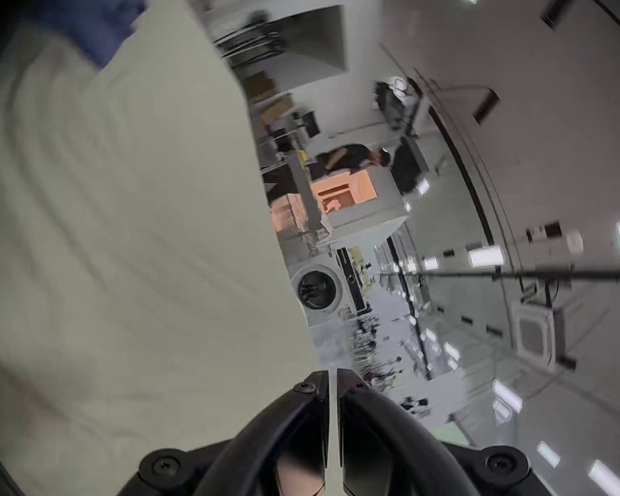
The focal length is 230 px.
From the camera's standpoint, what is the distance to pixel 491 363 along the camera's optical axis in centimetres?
493.9

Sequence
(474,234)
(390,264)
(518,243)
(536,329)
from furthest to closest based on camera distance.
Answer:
(390,264)
(474,234)
(518,243)
(536,329)

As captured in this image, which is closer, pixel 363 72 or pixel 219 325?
pixel 219 325

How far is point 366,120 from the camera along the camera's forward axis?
6294 millimetres

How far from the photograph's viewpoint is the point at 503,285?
5.212 m

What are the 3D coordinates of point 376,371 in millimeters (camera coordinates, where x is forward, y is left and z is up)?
(7229, -2337, -4421)

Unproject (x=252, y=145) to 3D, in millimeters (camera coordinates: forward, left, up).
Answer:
(1068, 292, 509)

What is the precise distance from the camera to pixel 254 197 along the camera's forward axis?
82.6 centimetres

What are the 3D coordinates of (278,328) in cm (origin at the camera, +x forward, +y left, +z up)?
(61.3, 9.1, -22.0)

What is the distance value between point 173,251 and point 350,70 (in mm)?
6042

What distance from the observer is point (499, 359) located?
4.894 metres

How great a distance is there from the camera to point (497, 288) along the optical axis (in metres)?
5.587

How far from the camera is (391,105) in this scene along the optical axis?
5222mm

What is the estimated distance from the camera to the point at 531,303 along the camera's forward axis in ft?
7.769

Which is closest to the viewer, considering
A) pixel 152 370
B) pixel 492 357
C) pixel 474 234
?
pixel 152 370

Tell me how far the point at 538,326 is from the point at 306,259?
11.352 feet

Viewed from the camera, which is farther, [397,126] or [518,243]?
[397,126]

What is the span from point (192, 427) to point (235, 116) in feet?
3.502

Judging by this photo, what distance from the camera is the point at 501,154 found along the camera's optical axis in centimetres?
402.6

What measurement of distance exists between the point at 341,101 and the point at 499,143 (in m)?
4.181

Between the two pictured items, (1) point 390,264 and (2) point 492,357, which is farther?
(1) point 390,264

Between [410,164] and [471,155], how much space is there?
1923mm

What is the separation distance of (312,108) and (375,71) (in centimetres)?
188.7
